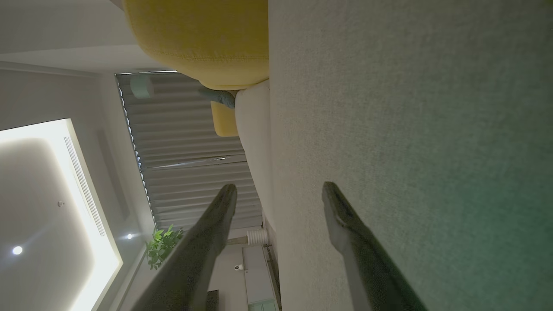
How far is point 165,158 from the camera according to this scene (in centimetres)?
368.8

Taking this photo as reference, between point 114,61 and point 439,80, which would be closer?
point 439,80

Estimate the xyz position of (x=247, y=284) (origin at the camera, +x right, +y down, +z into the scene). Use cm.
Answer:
(-37.3, 142.3, 270.1)

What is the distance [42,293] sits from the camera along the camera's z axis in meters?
1.99

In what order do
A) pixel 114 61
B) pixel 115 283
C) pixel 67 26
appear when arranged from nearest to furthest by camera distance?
pixel 67 26
pixel 114 61
pixel 115 283

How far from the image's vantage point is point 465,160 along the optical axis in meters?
0.08

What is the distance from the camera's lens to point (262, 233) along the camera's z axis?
3.73 metres

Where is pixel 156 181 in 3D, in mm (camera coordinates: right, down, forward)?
(-2152, 157, 3785)

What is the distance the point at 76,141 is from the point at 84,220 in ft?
3.35

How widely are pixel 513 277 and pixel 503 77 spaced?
67mm

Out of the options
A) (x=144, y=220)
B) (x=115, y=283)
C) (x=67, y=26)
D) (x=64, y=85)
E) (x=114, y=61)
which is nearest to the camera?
(x=67, y=26)

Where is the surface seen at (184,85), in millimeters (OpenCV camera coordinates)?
(-1477, -1396, 3384)

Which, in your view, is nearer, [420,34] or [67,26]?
[420,34]

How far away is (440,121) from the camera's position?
0.08 meters

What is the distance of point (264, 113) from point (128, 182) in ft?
12.96

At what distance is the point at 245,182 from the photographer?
13.598 ft

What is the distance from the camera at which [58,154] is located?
2.36m

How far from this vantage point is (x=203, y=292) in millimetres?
66

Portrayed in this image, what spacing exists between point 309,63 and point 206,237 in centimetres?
16.7

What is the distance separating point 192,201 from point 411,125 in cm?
433.6

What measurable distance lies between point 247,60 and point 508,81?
55.0 cm

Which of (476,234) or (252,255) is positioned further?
(252,255)

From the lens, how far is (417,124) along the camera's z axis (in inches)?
3.66
